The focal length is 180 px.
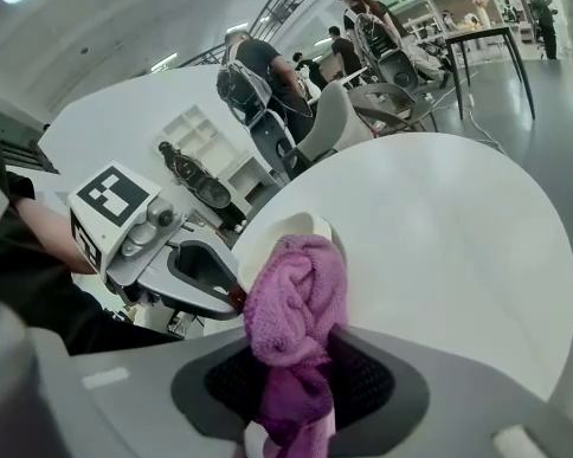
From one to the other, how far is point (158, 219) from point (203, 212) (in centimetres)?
291.4

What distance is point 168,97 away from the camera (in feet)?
7.838

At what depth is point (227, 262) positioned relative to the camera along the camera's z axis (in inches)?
7.72

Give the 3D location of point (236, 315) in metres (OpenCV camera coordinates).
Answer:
(-0.052, 0.086, 0.166)

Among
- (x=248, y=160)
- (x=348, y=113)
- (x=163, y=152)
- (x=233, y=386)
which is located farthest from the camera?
(x=248, y=160)

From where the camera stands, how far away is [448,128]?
1.157 m

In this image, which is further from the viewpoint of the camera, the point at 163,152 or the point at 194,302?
the point at 163,152

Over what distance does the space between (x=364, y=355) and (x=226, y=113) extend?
144.19 inches

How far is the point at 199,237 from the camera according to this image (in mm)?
198

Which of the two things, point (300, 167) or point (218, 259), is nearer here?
point (218, 259)

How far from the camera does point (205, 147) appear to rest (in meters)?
2.752

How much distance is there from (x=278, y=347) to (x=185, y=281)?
0.125 metres

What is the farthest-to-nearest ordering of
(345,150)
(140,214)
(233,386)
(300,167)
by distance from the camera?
1. (300,167)
2. (345,150)
3. (140,214)
4. (233,386)

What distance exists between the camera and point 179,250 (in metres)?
0.177

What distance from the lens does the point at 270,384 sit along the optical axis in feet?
0.264

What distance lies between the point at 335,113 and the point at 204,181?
202.8 cm

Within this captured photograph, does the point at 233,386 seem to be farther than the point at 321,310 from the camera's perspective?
No

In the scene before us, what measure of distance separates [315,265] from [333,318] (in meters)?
0.032

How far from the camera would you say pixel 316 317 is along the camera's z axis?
91 mm

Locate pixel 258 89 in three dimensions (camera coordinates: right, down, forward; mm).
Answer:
(-188, -880, 977)

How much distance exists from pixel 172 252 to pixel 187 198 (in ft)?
9.631

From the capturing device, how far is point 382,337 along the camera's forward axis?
0.235 ft

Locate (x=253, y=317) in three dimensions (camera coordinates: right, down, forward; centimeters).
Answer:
(-1.6, 4.1, 7.7)
